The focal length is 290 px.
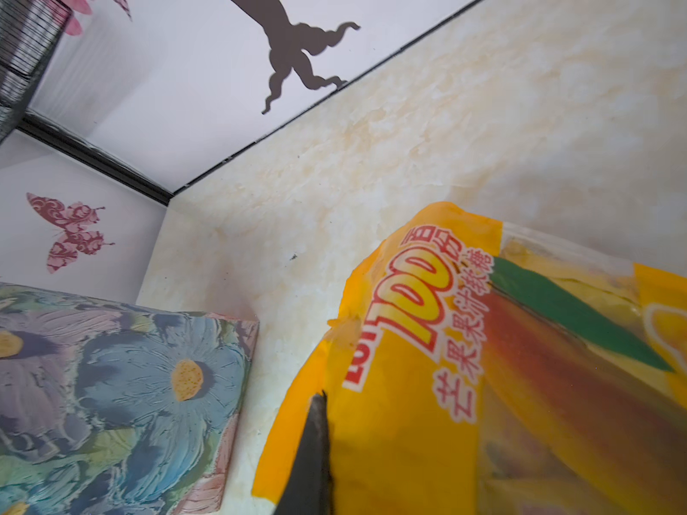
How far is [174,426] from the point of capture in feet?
0.907

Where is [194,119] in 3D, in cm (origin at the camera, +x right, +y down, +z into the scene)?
(-33.8, -29.4, 62.5)

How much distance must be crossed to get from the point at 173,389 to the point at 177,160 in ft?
2.115

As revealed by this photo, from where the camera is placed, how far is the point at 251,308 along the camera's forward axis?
1.445ft

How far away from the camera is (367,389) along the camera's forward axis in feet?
0.259

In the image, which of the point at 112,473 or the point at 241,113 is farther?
the point at 241,113

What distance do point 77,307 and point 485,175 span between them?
0.410 meters

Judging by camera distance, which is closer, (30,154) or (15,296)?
(15,296)

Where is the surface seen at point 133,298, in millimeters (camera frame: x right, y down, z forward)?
(-568, 102, 755)

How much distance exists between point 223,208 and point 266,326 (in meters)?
0.314

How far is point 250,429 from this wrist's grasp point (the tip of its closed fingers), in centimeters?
32.7

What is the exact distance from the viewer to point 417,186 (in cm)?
34.5

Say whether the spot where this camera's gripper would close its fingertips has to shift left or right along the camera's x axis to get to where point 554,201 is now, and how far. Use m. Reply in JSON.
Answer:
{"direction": "right", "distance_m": 0.189}

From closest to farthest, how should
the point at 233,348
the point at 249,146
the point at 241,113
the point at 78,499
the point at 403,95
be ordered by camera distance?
the point at 78,499 < the point at 233,348 < the point at 403,95 < the point at 241,113 < the point at 249,146

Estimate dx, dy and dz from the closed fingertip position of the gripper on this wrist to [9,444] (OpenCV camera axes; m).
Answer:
(-0.203, 0.064, 0.078)

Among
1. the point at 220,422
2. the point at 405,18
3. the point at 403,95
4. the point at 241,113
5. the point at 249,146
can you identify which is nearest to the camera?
the point at 220,422

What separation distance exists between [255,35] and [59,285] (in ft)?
2.208

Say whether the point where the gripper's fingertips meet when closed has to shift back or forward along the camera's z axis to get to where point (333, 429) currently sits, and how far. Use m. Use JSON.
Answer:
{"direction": "back", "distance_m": 0.019}

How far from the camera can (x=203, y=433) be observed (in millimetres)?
306

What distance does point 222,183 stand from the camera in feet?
2.149

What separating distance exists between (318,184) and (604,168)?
0.330 meters

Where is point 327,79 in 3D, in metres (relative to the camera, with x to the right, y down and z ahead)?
(-0.032, -0.319, 0.537)

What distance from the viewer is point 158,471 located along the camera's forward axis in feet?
0.878

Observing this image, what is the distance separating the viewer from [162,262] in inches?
27.32

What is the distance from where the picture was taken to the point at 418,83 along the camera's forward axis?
15.87 inches

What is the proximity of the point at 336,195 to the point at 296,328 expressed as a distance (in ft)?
0.606

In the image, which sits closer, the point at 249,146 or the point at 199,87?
the point at 199,87
